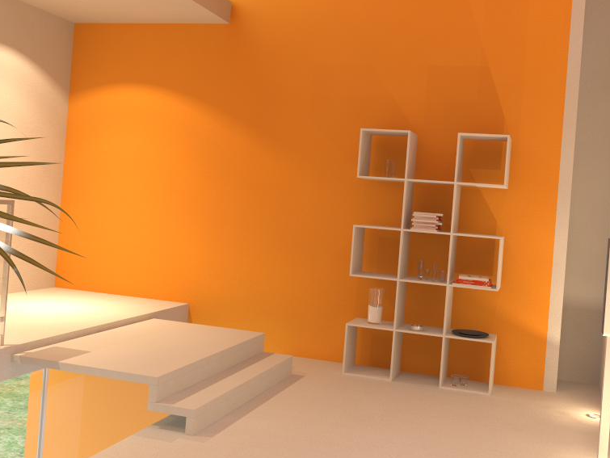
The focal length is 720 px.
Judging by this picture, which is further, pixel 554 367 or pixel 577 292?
pixel 577 292

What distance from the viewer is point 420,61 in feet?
19.7

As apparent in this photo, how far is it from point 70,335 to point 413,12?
12.3 feet

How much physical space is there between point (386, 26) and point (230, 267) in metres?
2.56

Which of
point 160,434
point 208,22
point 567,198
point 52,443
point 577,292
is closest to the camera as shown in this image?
point 160,434

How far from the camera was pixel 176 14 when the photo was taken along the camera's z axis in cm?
640

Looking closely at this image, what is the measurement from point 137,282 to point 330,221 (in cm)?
198

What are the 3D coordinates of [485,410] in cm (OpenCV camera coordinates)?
(128, 128, 504)

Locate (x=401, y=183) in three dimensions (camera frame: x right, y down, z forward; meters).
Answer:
(0.83, -0.39, 6.06)

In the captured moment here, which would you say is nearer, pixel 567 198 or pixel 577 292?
pixel 567 198

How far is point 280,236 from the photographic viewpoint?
642 cm

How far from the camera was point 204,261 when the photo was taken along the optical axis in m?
6.66

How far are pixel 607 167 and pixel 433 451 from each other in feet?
10.5

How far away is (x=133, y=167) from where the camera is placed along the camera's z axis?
6.89 m

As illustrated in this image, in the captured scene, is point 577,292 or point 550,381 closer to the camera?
point 550,381

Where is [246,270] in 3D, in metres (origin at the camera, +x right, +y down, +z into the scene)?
(-0.52, 0.37, 6.53)

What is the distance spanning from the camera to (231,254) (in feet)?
21.6

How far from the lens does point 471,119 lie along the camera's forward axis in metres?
5.87

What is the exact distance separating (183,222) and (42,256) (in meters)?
1.43

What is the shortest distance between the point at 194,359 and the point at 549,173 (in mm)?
3130

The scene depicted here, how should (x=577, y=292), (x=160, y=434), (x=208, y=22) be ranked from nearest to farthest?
(x=160, y=434) < (x=577, y=292) < (x=208, y=22)

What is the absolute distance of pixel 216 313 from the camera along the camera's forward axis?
6.63 meters

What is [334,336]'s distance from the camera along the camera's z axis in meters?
6.28
